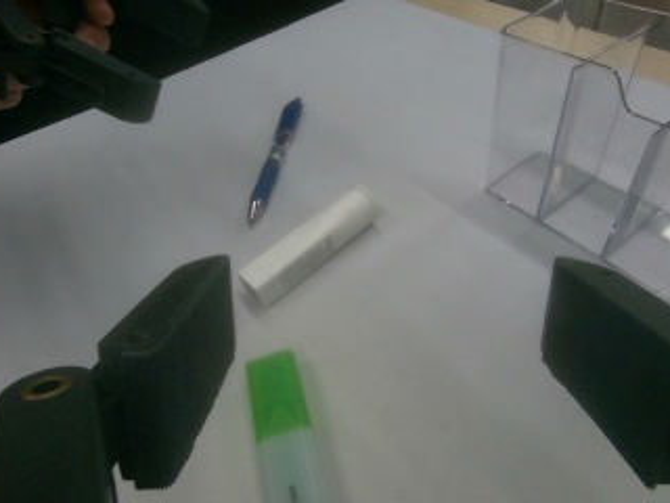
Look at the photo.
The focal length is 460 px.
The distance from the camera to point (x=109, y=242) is 31.0 centimeters.
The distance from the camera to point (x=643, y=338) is 7.1 centimeters.
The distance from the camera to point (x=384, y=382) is 21.4 centimeters.
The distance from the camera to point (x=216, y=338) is 8.8 centimeters.
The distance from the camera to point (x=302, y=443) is 18.6 centimeters.
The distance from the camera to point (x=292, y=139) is 36.2 centimeters.
